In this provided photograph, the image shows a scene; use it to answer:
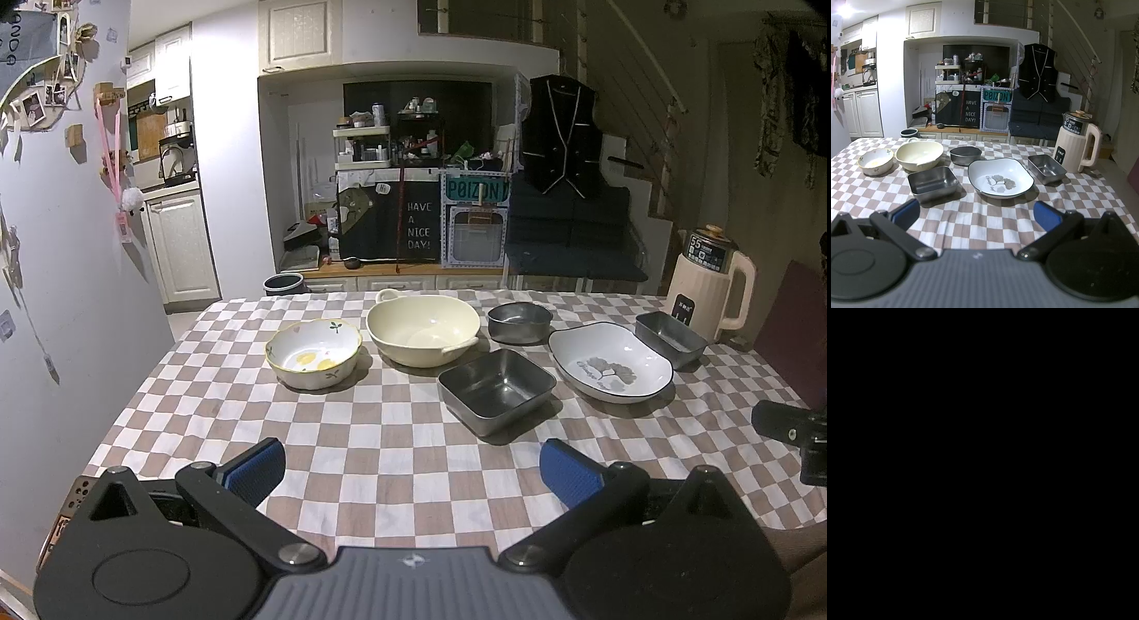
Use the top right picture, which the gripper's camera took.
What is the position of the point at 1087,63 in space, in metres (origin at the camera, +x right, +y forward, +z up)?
(1.384, 1.844, 1.220)

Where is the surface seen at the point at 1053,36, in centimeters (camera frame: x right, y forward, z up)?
(85.4, 171.8, 145.8)

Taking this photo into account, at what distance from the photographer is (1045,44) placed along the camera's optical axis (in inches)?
70.01

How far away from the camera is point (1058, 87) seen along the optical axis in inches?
78.07

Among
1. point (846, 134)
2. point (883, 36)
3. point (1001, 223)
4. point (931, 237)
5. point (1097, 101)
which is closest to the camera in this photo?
point (931, 237)

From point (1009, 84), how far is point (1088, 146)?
1.77 metres

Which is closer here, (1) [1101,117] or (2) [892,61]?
(2) [892,61]

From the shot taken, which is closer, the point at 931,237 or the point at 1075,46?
the point at 931,237

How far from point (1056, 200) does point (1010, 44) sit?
220.7cm

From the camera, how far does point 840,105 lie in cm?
101.2

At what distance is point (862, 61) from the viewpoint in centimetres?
214.9

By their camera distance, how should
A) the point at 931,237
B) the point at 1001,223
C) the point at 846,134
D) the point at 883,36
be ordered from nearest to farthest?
the point at 931,237 < the point at 1001,223 < the point at 846,134 < the point at 883,36

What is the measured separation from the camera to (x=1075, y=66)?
6.145 feet

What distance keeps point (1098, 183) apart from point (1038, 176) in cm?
26.0

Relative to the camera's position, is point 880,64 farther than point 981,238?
Yes

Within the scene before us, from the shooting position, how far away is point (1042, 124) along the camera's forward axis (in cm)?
217.2

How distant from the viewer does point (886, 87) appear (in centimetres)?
200.5

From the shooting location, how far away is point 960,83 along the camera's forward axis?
7.009 ft

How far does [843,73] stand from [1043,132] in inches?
139.48

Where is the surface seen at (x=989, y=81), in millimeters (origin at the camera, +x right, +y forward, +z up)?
(69, 2164, 939)

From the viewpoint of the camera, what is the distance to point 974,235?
14.46 inches

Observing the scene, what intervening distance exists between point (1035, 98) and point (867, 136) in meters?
2.55

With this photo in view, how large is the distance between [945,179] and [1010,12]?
84.27 inches
